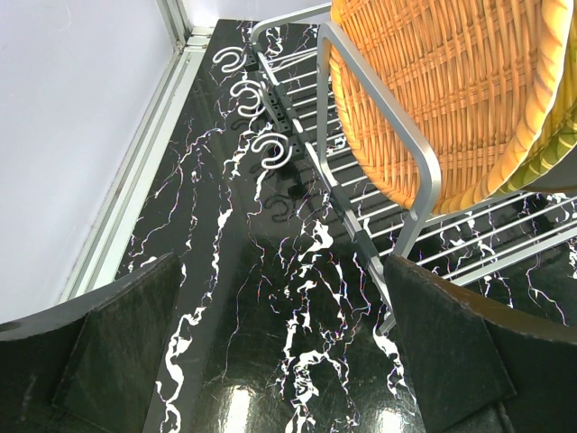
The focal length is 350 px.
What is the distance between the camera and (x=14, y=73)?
1.159 ft

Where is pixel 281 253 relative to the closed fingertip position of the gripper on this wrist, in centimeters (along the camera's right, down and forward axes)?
(-0.8, 2.0, 27.0)

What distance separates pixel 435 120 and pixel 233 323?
0.951 ft

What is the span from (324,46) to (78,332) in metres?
0.249

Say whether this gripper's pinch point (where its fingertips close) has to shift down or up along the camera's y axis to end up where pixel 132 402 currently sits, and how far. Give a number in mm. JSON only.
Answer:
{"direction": "down", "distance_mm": 34}

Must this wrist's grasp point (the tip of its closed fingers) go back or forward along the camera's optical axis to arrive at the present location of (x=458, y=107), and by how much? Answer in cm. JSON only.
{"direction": "forward", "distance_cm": 2.8}

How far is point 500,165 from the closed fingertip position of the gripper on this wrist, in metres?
0.104

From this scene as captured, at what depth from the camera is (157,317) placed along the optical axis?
4.74 inches

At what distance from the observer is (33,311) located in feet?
1.353

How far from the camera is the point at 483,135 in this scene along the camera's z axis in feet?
0.540

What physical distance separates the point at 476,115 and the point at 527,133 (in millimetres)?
34

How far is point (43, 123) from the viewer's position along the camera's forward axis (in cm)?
39.4

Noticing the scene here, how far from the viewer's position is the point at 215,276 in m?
0.409

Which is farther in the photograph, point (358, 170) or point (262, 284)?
point (358, 170)

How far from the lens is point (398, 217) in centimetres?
43.3

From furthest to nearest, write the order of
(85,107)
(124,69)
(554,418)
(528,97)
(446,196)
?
(124,69), (85,107), (446,196), (528,97), (554,418)

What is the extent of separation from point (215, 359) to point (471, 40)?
0.348 meters

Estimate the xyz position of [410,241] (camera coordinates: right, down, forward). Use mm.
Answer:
(79, 14, 229)

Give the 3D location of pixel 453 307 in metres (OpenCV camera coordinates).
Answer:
(0.043, 0.023, 0.091)

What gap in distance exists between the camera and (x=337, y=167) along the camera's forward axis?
0.467 m

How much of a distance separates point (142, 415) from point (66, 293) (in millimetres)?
412

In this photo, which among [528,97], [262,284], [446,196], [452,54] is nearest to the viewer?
[528,97]

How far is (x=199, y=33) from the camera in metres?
0.645

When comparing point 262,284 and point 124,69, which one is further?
point 124,69

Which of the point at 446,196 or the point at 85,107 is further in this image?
the point at 85,107

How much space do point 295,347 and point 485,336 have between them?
0.315 m

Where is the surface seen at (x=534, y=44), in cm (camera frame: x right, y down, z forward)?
(9.2, -6.6, 13.1)
